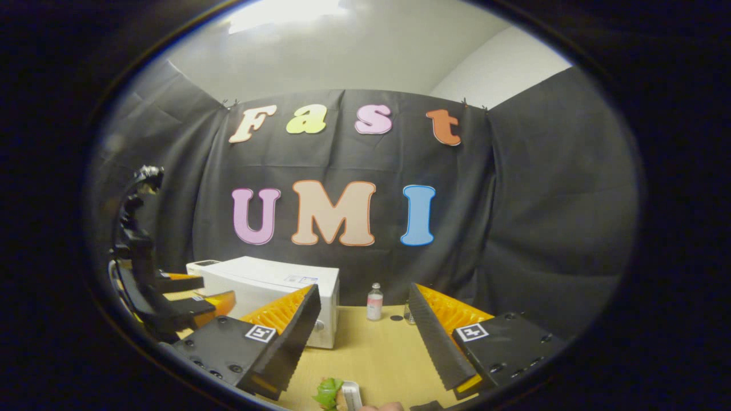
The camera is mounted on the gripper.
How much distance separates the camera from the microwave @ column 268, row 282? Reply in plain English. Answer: It's 42.5cm away.
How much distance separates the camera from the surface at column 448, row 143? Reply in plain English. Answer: It's 86.5cm away.
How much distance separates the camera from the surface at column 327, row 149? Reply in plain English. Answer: It's 82.4cm away.
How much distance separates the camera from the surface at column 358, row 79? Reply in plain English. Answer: It's 173.0cm away.
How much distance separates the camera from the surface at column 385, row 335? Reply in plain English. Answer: It's 50.4cm away.
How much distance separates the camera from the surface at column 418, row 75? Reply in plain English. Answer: It's 162.3cm away.
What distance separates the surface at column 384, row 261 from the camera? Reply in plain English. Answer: Looks like 77.9cm.
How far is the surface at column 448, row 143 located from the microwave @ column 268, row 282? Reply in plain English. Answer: It's about 105.6cm.
